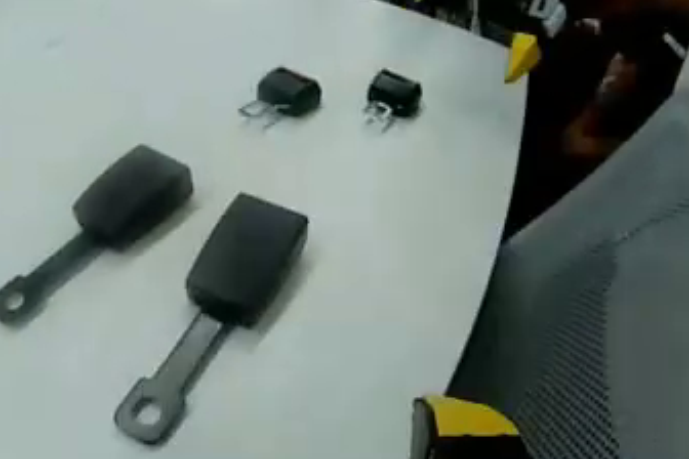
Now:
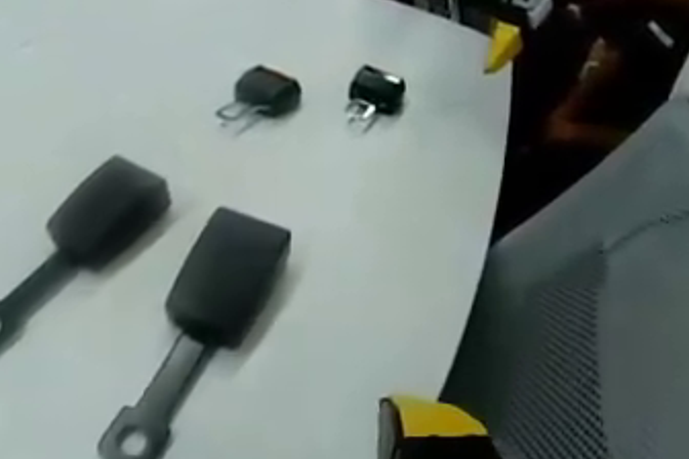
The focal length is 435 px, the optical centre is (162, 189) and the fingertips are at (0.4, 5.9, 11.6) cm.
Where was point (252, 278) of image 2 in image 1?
[271, 261]
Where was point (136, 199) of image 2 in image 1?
[160, 186]
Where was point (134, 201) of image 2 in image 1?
[158, 188]
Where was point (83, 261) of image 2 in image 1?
[107, 241]
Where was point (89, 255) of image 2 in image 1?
[113, 236]
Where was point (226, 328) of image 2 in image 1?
[244, 308]
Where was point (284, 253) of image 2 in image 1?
[301, 237]
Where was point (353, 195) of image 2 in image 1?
[370, 189]
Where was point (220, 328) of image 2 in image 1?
[238, 307]
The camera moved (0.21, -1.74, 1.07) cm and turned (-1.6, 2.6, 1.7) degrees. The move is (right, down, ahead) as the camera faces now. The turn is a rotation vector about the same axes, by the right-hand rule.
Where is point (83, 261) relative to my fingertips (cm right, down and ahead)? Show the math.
Same point in image 1: (107, 241)
Lens distortion: small
Corrected for the turn = (107, 241) rotated by (1.6, -2.6, -1.7) degrees = (88, 231)
Shift in y = 231 - 261 = -30 px
Pixels from centre = 231 - 189 = 42 px
Depth = (focal length * move down - pixels from centre * move ahead) / shift = (435 * (-1.74) - 42 * 1.07) / (-30) = (-756.9 - 44.94) / (-30) = -801.84 / (-30) = 26.7 cm
Right of the camera = (x - centre x) * depth / focal length = (83 - 162) * 26.7 / 435 = -4.8 cm
Down from the camera = (y - centre y) * depth / focal length = (261 - 189) * 26.7 / 435 = 4.4 cm
Offset = (right, down, depth) - fingertips = (-4.8, 4.4, 26.7) - (0.4, 5.9, 11.6) = (-5.2, -1.5, 15.1) cm
Would the fingertips close on that exact spot? no
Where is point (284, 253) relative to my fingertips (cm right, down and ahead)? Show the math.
Same point in image 1: (301, 237)
Lens distortion: small
Corrected for the turn = (301, 237) rotated by (1.6, -2.6, -1.7) degrees = (280, 220)
Shift in y = 220 - 253 = -33 px
Pixels from centre = 220 - 189 = 31 px
Depth = (focal length * move down - pixels from centre * move ahead) / shift = (435 * (-1.74) - 31 * 1.07) / (-33) = (-756.9 - 33.17) / (-33) = -790.07 / (-33) = 23.9 cm
Right of the camera: about 6.9 cm
Down from the camera: about 3.6 cm
Offset = (right, down, depth) - fingertips = (6.9, 3.6, 23.9) - (0.4, 5.9, 11.6) = (6.5, -2.3, 12.3) cm
Would the fingertips close on that exact spot? no
